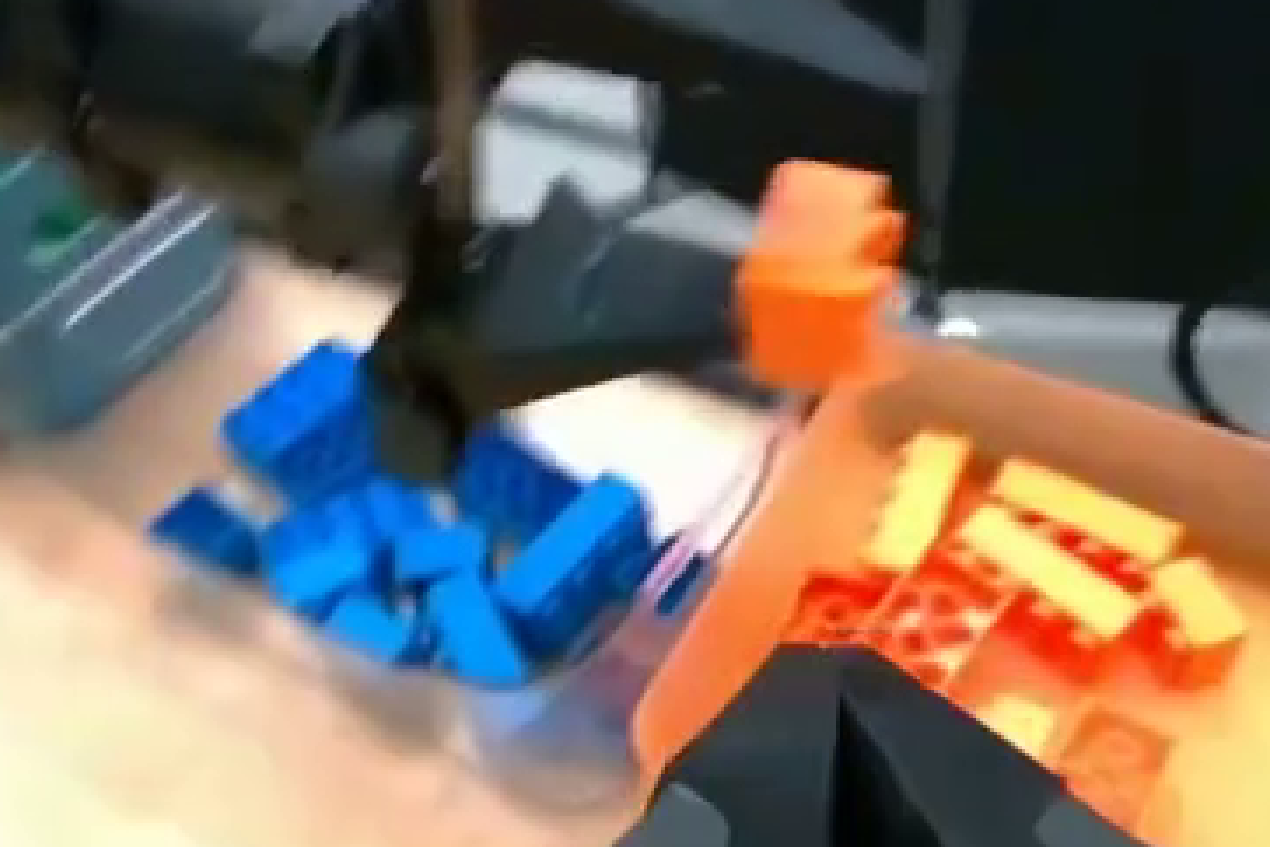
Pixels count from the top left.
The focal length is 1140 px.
the small orange block at (x=1201, y=621)_width (centimeters)	3
longest side of the small orange block at (x=1201, y=621) (centimeters)	4
the small orange block at (x=1201, y=621) distance from lens (centimeters)	37
